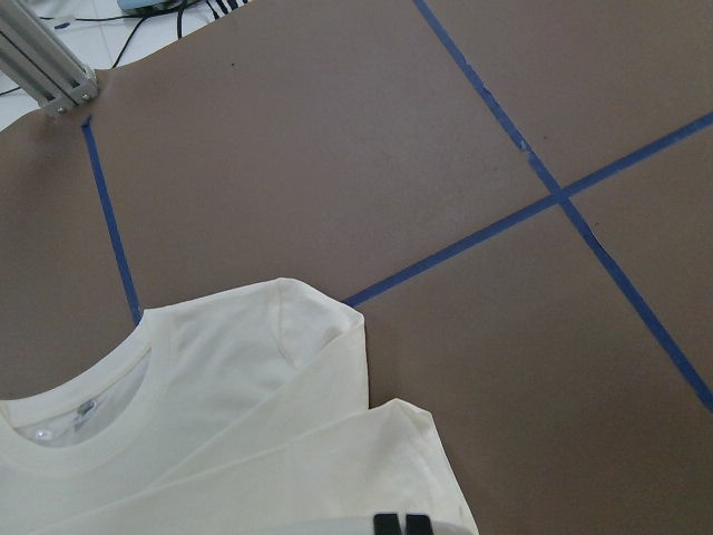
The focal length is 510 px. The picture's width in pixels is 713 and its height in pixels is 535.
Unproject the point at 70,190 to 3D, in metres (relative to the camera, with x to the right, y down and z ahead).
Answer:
(-0.316, -0.084, 0.567)

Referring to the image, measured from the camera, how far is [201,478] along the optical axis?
418 mm

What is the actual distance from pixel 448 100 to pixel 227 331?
0.307 meters

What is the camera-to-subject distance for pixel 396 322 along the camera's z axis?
43.8 cm

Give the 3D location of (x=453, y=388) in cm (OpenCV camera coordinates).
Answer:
(7.6, 9.7, 40.9)

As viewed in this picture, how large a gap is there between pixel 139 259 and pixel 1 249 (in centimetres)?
17.3

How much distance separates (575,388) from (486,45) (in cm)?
34.7

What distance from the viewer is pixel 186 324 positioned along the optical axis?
0.474 metres

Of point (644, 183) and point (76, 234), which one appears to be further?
point (76, 234)

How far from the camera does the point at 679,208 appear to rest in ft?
1.394

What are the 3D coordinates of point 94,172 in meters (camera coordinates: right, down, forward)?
(-0.292, -0.104, 0.570)

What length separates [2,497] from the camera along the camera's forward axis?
450mm

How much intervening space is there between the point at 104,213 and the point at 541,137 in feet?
1.470

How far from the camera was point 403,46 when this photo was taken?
1.794 ft

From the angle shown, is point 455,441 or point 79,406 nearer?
point 455,441

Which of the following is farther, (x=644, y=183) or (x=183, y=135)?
(x=183, y=135)

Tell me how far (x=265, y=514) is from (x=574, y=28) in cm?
52.8

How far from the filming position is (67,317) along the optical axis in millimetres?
506

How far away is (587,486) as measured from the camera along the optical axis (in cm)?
36.5

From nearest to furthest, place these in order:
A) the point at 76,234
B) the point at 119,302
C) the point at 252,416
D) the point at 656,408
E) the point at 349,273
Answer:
the point at 656,408 < the point at 252,416 < the point at 349,273 < the point at 119,302 < the point at 76,234

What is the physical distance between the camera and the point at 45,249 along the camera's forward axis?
543 mm

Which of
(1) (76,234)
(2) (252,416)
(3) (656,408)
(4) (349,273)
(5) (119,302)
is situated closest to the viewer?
(3) (656,408)

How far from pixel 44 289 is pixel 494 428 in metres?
0.454
